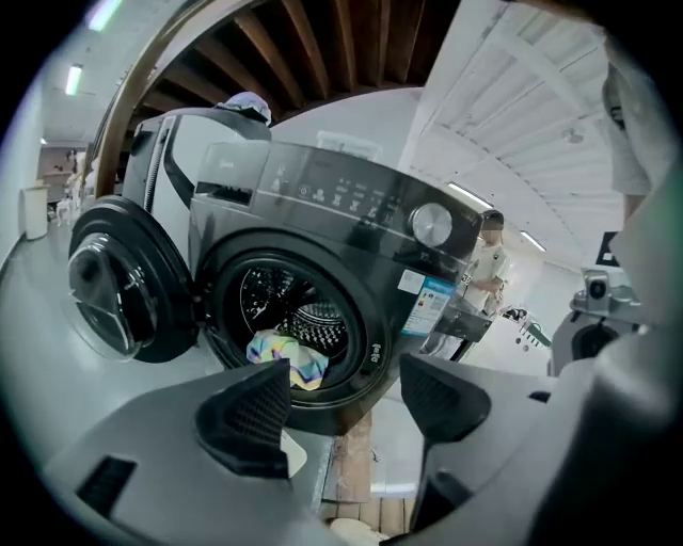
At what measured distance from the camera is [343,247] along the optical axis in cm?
24.9

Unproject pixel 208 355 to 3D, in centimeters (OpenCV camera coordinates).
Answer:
(-44.9, 27.1, 42.0)

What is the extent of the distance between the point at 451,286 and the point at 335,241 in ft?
0.71

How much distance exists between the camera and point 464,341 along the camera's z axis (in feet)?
2.49

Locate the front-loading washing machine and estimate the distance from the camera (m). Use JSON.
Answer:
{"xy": [352, 214], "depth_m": 0.233}

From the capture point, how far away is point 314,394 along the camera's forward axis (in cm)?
38.2

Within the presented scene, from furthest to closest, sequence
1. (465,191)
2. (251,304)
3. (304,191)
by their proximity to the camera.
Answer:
(465,191) → (251,304) → (304,191)

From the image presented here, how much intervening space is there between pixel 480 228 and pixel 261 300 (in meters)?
0.75

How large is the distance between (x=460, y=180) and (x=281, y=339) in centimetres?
396.1

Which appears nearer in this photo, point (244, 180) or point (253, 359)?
point (244, 180)

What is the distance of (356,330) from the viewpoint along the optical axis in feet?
0.99

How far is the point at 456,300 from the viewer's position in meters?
0.78

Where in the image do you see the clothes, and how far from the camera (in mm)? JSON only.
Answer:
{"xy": [307, 366], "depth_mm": 366}

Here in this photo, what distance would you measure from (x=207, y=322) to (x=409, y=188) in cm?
56.2

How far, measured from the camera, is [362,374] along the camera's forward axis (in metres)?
0.34

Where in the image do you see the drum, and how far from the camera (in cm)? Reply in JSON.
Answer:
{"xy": [294, 310], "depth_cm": 77.5}

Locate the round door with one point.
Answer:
(118, 283)

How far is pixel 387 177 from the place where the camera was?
214 millimetres

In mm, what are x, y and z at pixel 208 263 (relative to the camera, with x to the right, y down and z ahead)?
(-300, -26, 302)

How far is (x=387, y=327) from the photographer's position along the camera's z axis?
28.5 cm

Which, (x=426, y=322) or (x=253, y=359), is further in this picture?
(x=253, y=359)
